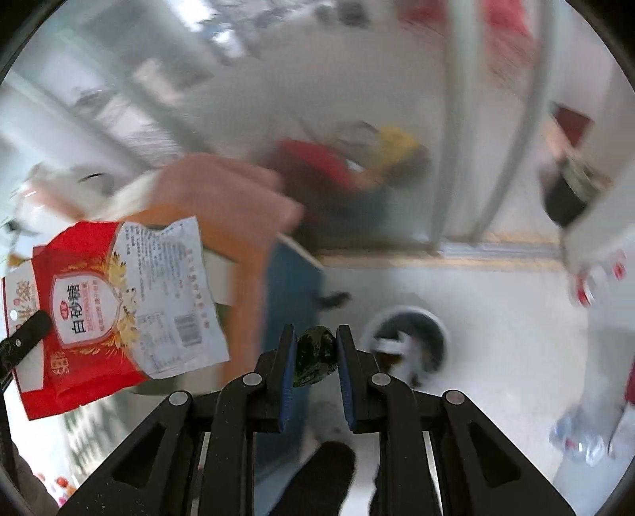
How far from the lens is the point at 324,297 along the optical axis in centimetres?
93.3

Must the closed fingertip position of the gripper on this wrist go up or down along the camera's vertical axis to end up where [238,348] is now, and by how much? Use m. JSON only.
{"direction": "down", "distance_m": 0.100}

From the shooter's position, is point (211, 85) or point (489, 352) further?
point (489, 352)

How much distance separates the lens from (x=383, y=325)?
2.104 feet

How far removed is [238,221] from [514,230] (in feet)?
3.298

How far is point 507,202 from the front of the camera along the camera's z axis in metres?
0.494

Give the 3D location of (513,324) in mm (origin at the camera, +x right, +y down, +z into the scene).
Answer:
(744, 203, 677)

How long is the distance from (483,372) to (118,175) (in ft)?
4.347

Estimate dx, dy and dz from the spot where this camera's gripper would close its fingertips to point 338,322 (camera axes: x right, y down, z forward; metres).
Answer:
(0.086, 0.158, 0.768)

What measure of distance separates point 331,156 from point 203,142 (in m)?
0.289

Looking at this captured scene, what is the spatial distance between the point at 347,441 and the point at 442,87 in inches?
41.65

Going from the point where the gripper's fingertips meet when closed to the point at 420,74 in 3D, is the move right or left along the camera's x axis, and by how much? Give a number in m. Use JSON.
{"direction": "right", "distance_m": 0.151}

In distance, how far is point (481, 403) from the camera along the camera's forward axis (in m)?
0.652

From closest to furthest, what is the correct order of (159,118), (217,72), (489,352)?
1. (217,72)
2. (159,118)
3. (489,352)

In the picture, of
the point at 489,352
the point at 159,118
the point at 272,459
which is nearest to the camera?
the point at 159,118

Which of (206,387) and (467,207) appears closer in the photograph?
(206,387)

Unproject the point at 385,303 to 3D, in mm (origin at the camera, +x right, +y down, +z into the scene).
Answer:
(256, 123, 861)

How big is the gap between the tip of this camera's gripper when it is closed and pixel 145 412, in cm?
29.6

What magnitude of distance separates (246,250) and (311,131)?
0.255 meters

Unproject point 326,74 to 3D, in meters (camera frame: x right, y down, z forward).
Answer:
(0.016, -0.294, 0.279)

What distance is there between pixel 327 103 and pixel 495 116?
1.008ft

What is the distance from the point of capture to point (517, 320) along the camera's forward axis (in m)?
0.674

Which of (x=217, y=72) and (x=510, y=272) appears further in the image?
(x=510, y=272)

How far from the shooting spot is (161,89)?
0.941 ft

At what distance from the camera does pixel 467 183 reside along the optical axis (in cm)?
48.3

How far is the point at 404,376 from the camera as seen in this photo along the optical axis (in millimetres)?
621

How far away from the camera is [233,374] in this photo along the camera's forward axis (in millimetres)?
381
